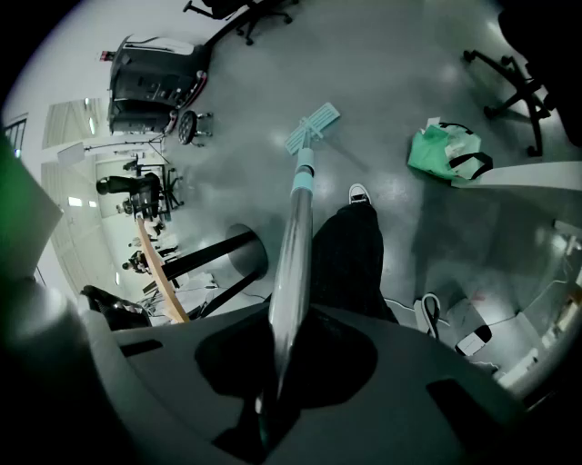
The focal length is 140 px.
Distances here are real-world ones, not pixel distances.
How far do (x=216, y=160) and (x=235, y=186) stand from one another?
1.249 feet

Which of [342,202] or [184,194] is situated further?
[184,194]

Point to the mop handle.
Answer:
(296,237)

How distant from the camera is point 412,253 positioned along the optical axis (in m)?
0.578

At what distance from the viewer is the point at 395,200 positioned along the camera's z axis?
56.8 centimetres

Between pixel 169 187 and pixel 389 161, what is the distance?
2.579 meters

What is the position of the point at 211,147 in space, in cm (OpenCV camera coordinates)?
(-77.4, -84.9, 110.0)

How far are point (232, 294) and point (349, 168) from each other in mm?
1229

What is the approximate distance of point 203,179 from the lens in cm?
129.1

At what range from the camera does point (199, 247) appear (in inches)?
71.28

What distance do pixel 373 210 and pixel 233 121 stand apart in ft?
4.060

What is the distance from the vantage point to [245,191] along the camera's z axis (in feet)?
3.362

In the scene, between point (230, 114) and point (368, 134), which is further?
point (230, 114)

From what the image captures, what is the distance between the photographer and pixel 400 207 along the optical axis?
1.846ft

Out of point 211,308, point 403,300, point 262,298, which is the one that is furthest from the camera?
point 262,298

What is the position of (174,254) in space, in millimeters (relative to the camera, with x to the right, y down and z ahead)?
(-2615, 462, 2520)

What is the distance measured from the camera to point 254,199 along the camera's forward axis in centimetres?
100.4

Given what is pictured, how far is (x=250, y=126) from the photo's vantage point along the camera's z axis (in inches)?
32.99
